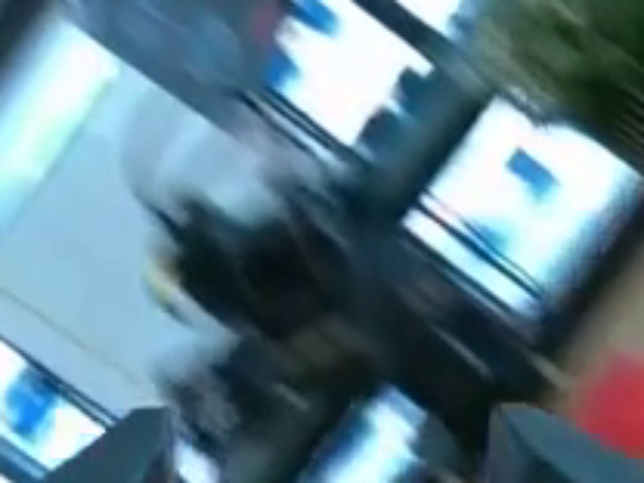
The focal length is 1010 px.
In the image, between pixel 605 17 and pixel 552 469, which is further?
pixel 605 17

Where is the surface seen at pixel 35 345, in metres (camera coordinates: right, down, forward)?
(-1.052, 0.381, 3.615)

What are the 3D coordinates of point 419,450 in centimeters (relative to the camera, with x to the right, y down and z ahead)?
(7.5, 16.5, 79.3)

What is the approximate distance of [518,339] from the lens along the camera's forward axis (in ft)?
2.569

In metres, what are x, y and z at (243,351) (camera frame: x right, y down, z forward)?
(-0.047, 0.064, 0.584)

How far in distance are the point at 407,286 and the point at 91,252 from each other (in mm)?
3123

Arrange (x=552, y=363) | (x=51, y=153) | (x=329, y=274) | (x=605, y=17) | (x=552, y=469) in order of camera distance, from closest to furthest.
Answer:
1. (x=552, y=469)
2. (x=605, y=17)
3. (x=329, y=274)
4. (x=552, y=363)
5. (x=51, y=153)

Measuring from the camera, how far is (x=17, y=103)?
11.713 ft

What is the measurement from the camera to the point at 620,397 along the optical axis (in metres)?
0.562

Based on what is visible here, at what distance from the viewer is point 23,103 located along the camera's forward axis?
357.1 centimetres

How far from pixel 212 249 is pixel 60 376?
3.154 meters

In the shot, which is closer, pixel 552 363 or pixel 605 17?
pixel 605 17

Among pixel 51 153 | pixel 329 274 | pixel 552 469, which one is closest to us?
pixel 552 469

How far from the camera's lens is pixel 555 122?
59.4cm

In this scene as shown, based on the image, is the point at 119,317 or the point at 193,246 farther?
the point at 119,317

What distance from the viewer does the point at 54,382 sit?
12.019 feet

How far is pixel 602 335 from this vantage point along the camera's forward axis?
0.729m

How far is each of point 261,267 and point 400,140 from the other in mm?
600

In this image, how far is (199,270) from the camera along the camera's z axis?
641 millimetres

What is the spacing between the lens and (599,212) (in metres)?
0.827

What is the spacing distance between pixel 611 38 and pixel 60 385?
3.382m

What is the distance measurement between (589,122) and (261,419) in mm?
252

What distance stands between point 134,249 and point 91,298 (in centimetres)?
24.2
